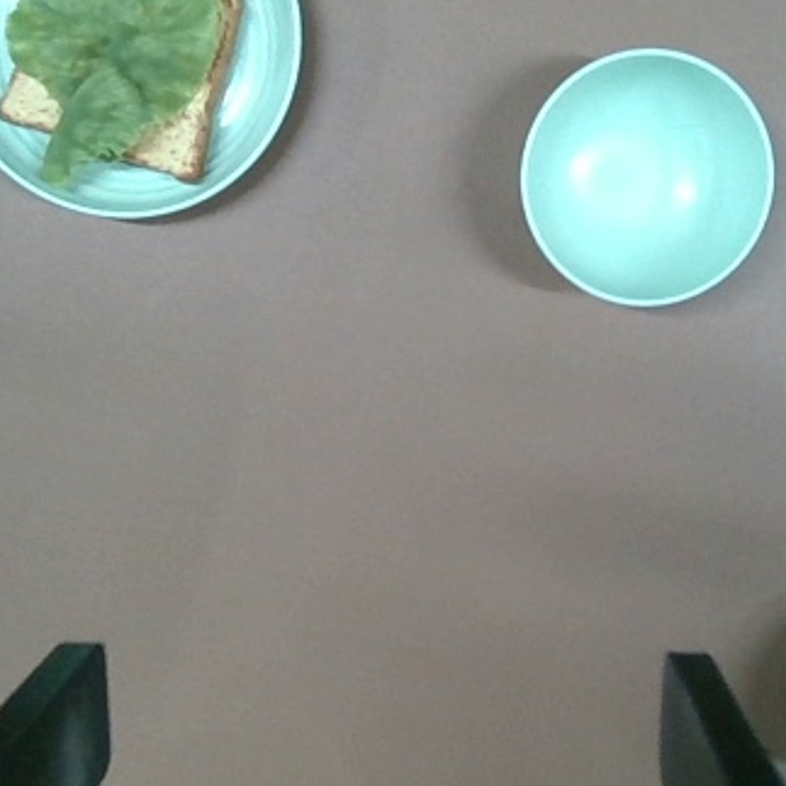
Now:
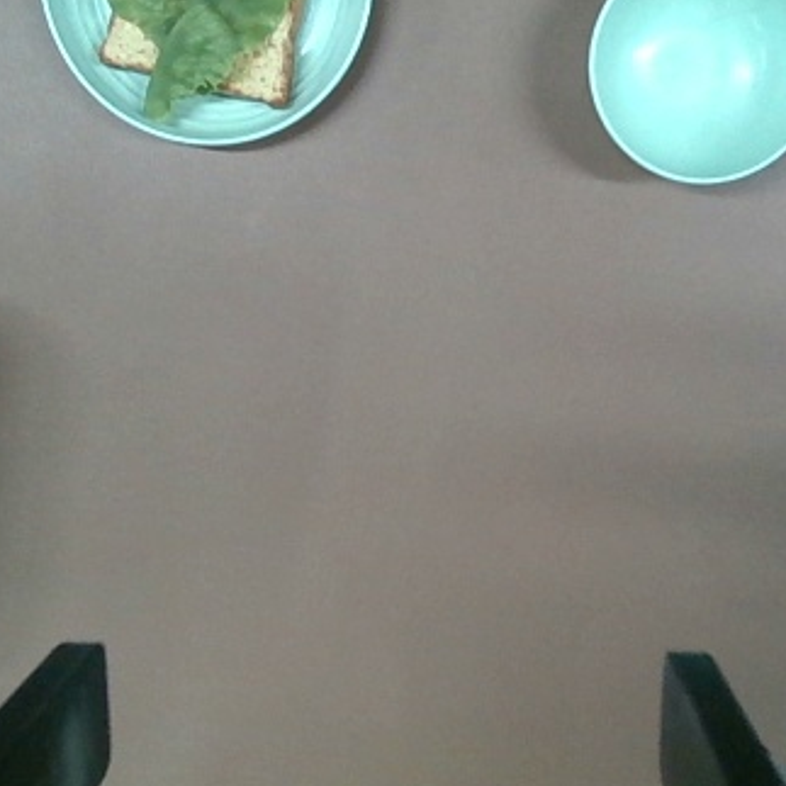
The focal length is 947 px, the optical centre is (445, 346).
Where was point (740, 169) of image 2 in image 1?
[678, 292]
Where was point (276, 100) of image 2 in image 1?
[186, 175]
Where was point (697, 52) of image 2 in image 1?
[639, 163]
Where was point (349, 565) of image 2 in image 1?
[228, 679]
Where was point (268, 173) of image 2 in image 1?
[173, 251]
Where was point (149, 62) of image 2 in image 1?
[51, 122]
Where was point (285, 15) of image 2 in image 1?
[203, 86]
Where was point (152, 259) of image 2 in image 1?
[39, 331]
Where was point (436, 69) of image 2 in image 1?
[363, 155]
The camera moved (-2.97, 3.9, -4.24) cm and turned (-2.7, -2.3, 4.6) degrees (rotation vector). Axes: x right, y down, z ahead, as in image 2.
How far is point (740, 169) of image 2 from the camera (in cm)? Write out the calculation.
In image 1: (678, 292)
Lens distortion: small
Corrected for the turn = (678, 292) rotated by (2.7, 2.3, -4.6) degrees = (713, 226)
Parallax in y = 226 − 169 = 57 px
Pixels from centre = 226 − 346 = -120 px
Depth = (focal length × move down − pixels from centre × move ahead) / parallax = (947 × 3.9 − (-120) × (-4.24)) / 57 = (3693.3 − 508.8) / 57 = 3184.5 / 57 = 55.9 cm
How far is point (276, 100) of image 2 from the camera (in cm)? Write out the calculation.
In image 1: (186, 175)
Lens distortion: small
Corrected for the turn = (186, 175) rotated by (2.7, 2.3, -4.6) degrees = (210, 150)
Parallax in x = 210 − 276 = -66 px
Pixels from centre = 210 − 445 = -235 px
Depth = (focal length × move right − pixels from centre × move ahead) / parallax = (947 × (-2.97) − (-235) × (-4.24)) / (-66) = (-2812.59 − 996.4) / (-66) = -3808.99 / (-66) = 57.7 cm
